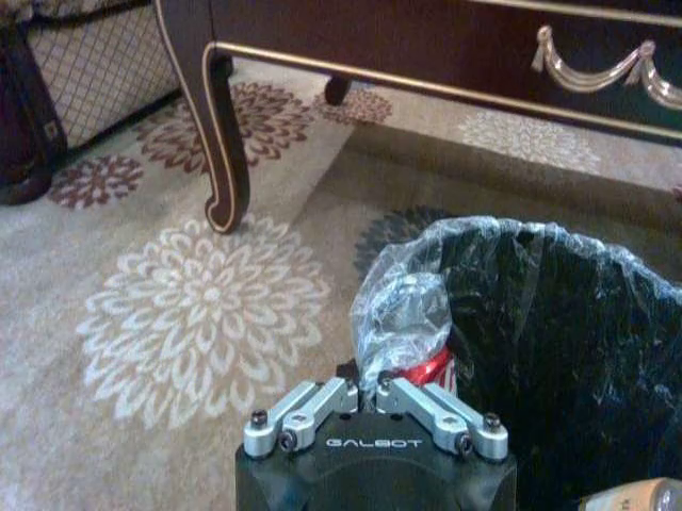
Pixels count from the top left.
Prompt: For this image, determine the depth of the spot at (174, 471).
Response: 48.8 cm

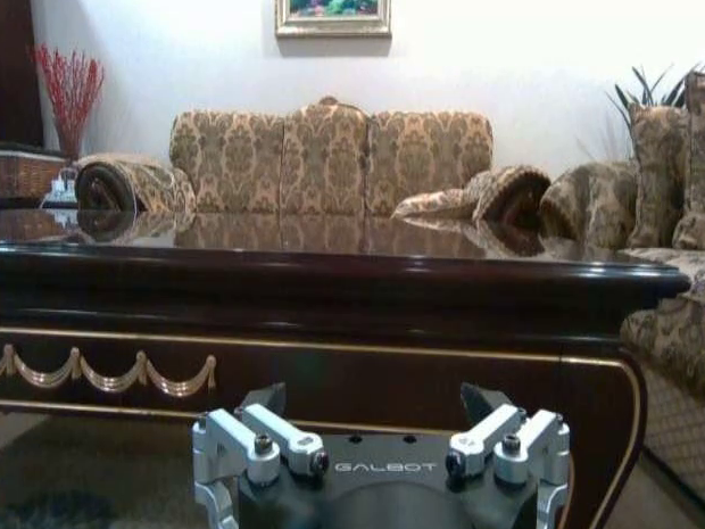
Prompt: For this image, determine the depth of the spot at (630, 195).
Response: 126.1 cm

